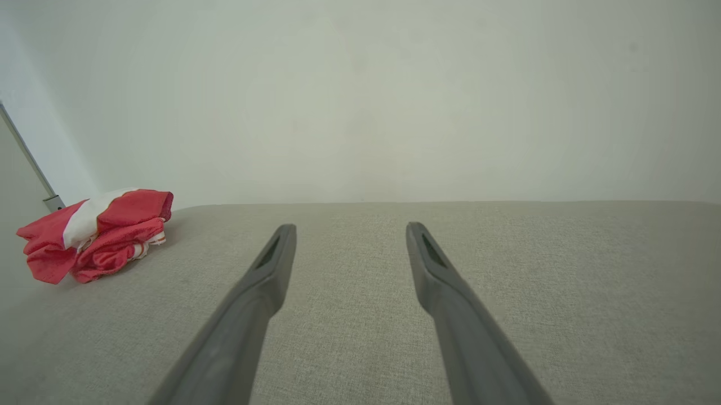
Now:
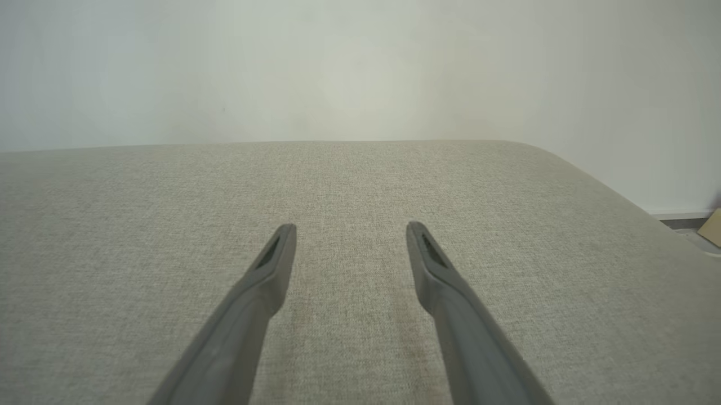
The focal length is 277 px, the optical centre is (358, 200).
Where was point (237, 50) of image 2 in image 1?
[427, 129]
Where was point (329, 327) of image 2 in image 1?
[596, 351]
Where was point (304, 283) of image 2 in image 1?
[564, 319]
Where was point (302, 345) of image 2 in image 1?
[581, 359]
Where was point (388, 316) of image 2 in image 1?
[639, 351]
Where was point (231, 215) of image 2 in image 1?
[482, 264]
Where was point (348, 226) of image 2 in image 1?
[579, 281]
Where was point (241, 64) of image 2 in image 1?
[429, 139]
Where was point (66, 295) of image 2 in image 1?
[407, 305]
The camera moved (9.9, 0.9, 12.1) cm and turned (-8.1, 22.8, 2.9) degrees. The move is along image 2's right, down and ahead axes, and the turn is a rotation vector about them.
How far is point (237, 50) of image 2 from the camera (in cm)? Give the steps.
In image 1: (427, 129)
Lens distortion: small
Without the rotation = (427, 129) rotated by (8.1, -22.8, -2.9) degrees = (311, 86)
Disparity in x = 311 - 237 = 74 px
Pixels from centre = 311 - 358 = -47 px
Depth = (focal length * move right - pixels from centre * move ahead) / disparity = (277 * 9.9 - (-47) * 12.1) / 74 = (2742.3 - (-568.7)) / 74 = 3311 / 74 = 44.7 cm
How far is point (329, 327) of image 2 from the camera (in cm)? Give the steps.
In image 1: (596, 351)
Lens distortion: too large to triangulate
Depth by eye ~ 13.2 cm
